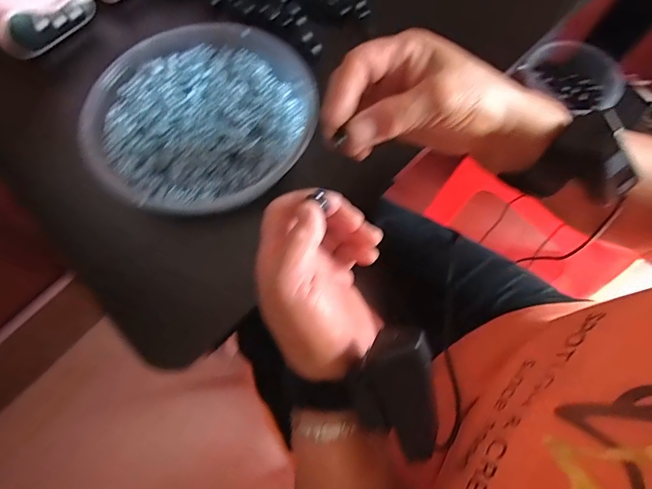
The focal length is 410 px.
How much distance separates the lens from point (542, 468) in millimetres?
197

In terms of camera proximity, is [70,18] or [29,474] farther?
[29,474]

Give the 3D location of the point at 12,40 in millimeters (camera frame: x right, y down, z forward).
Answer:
(-294, -191, 382)

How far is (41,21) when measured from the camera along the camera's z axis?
1.288ft

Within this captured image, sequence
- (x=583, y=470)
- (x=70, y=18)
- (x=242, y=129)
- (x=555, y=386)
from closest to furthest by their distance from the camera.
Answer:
(x=583, y=470), (x=555, y=386), (x=242, y=129), (x=70, y=18)

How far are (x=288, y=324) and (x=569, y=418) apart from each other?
152mm

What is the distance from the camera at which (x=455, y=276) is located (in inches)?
19.21

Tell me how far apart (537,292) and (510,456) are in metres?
0.322

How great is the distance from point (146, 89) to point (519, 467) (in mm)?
381

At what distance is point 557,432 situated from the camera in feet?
0.673

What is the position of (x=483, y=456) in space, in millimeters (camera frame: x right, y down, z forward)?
(85, 115, 220)

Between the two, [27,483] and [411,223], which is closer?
[411,223]

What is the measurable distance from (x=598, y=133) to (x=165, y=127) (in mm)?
318

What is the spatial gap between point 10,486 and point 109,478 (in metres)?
0.194

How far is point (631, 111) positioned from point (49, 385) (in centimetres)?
142.0

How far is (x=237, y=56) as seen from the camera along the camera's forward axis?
375 mm

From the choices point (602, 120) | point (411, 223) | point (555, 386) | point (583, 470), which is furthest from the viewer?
point (411, 223)

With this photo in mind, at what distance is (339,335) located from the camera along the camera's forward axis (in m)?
0.235

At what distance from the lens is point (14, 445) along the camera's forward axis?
37.00 inches

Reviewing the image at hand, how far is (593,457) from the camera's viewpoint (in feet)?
0.617

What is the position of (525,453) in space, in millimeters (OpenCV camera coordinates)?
(101, 106, 207)

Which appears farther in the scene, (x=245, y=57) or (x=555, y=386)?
(x=245, y=57)

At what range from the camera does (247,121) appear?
0.359m
